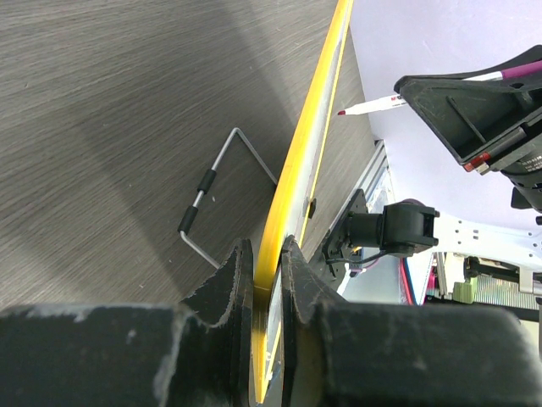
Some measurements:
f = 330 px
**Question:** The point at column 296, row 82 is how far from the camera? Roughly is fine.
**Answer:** 19 inches

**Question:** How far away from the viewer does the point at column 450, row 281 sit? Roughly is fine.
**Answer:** 57 inches

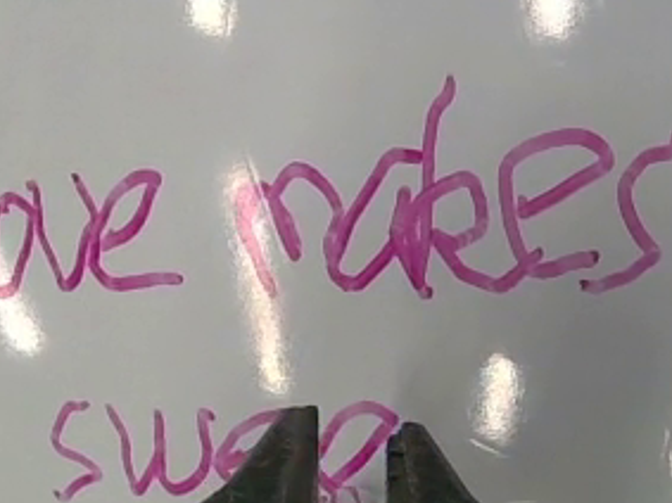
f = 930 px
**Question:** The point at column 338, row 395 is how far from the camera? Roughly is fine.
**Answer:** 8 inches

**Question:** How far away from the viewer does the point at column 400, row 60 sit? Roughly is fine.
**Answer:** 7 inches

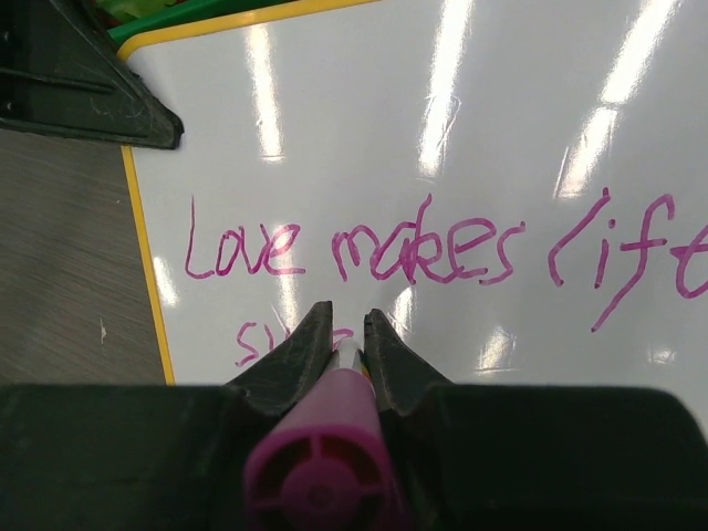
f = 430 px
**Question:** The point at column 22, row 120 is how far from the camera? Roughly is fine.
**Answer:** 8 inches

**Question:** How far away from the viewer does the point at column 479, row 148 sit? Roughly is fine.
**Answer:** 7 inches

